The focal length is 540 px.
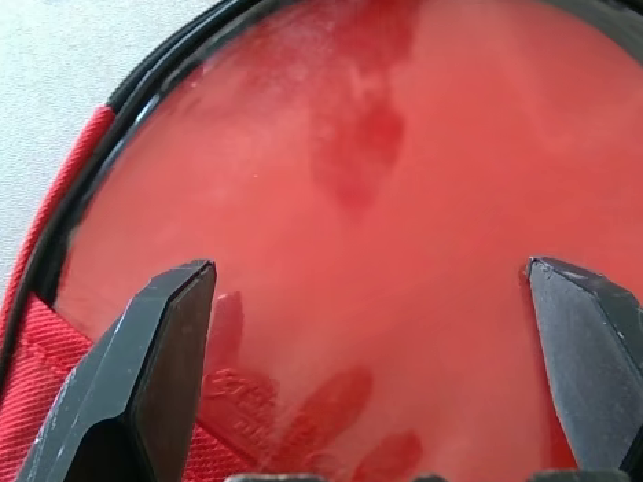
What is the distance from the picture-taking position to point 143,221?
139 millimetres

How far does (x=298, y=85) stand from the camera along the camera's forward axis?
0.15 meters

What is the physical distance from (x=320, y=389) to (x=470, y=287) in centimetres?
4.4

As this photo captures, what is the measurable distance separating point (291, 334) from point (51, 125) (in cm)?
11.9

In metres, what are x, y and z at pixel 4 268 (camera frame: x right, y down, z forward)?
(-0.098, 0.008, 0.167)

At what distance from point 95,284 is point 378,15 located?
108 millimetres

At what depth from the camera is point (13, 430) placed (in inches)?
4.66

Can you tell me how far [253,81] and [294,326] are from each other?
70 mm

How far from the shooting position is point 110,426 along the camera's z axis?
0.07 meters

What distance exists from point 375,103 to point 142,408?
10.4cm

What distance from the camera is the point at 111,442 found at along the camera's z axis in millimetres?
75

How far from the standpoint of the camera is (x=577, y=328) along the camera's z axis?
101 mm

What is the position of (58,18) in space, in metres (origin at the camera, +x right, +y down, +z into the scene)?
(-0.100, -0.085, 0.206)

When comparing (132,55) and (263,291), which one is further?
(132,55)

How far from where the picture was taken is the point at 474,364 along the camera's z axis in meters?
0.13

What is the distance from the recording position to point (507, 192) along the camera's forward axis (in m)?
0.14

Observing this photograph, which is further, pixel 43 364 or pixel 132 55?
pixel 132 55

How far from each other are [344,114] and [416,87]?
0.02 meters

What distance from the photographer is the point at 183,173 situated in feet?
0.47

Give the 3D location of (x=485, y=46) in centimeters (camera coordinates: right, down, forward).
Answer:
(4.8, -5.6, 15.6)
